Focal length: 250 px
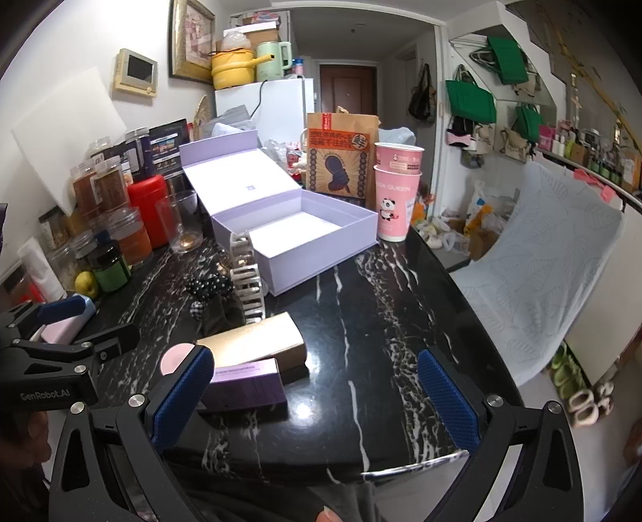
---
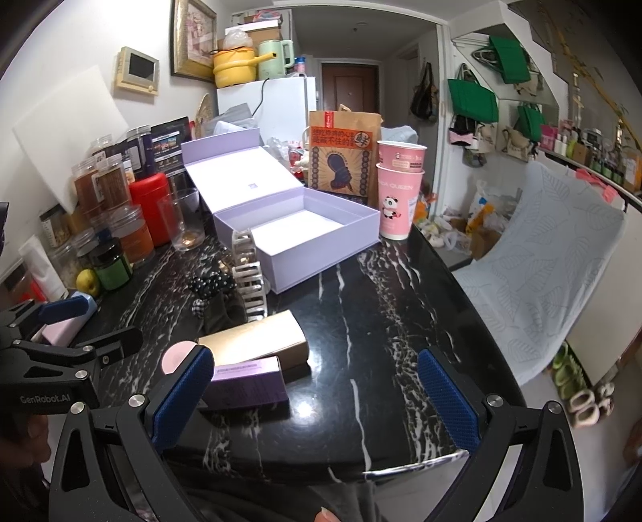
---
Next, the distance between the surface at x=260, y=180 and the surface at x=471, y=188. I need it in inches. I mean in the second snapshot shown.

84

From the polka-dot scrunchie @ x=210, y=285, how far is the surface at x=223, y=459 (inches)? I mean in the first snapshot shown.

8

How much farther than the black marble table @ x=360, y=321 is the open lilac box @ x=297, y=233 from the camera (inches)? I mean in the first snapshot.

8

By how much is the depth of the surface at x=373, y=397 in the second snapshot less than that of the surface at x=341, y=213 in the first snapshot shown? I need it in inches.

11

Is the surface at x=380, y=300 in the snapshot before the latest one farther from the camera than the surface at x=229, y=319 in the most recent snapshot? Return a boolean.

True

